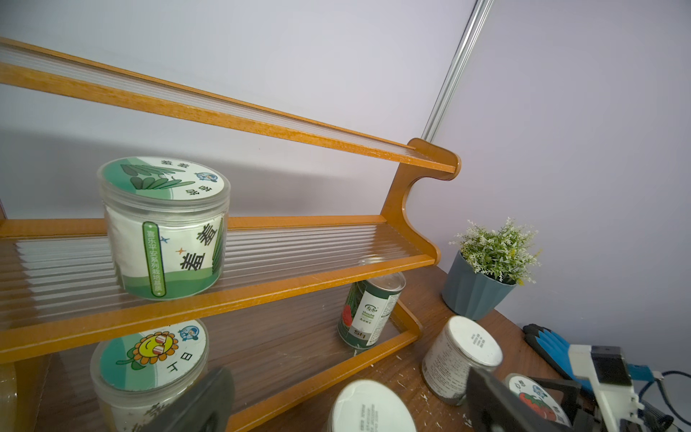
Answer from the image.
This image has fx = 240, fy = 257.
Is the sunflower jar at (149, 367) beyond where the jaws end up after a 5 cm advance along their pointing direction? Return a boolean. True
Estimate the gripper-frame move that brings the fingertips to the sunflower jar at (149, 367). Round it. The TCP reaches the sunflower jar at (149, 367) after a tool-frame translation of 16 cm left, 10 cm down and 7 cm forward.
